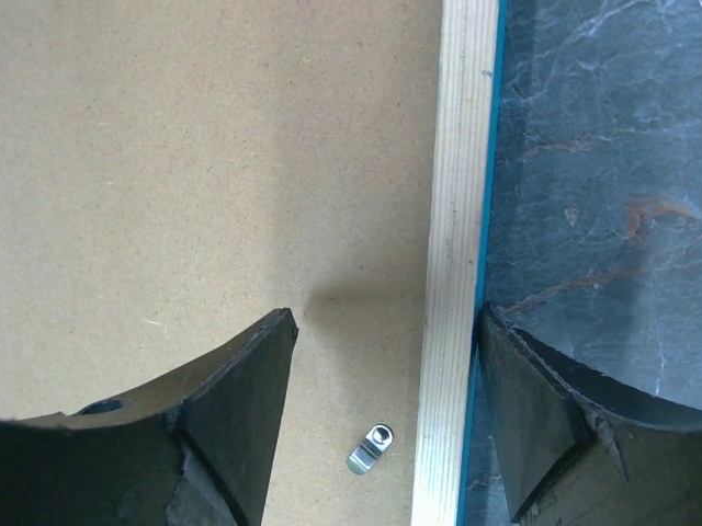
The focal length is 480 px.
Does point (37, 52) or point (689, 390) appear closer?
point (689, 390)

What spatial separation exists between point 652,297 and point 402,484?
103 millimetres

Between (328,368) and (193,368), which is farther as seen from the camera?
(328,368)

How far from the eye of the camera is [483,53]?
5.19 inches

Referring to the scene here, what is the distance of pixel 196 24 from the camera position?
0.534ft

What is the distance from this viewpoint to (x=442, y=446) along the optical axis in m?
0.15

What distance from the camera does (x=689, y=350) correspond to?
5.08 inches

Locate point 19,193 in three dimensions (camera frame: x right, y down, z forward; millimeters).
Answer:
(-136, -29, 205)

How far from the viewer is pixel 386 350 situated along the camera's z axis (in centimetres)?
15.9

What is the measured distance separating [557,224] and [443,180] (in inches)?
1.45

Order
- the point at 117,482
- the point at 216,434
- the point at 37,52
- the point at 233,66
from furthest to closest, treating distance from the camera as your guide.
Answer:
the point at 37,52 > the point at 233,66 > the point at 216,434 > the point at 117,482

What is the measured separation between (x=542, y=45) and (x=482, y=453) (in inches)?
5.11

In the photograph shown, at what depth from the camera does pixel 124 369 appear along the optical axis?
0.652 ft

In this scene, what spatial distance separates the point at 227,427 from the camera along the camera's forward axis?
0.296 ft

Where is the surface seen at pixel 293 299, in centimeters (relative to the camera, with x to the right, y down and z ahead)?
(-1.9, 1.3, 16.6)

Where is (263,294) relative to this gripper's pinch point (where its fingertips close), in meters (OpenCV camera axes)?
(-0.041, -0.006, 0.020)

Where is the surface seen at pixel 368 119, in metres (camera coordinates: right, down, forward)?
(0.006, -0.045, 0.148)

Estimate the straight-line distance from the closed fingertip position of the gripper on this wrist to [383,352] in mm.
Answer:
16

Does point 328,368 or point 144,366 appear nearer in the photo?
point 328,368

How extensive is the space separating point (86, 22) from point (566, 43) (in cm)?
16.7

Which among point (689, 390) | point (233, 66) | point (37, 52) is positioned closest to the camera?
point (689, 390)

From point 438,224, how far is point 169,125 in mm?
101

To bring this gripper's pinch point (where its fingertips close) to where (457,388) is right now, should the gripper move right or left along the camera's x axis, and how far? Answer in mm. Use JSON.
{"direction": "right", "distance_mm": 23}

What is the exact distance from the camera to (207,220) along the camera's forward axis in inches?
6.79

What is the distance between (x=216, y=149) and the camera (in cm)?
16.7

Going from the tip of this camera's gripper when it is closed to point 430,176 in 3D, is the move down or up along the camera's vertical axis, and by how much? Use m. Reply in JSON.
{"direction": "up", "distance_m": 0.044}

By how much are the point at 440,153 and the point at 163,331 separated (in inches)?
4.89
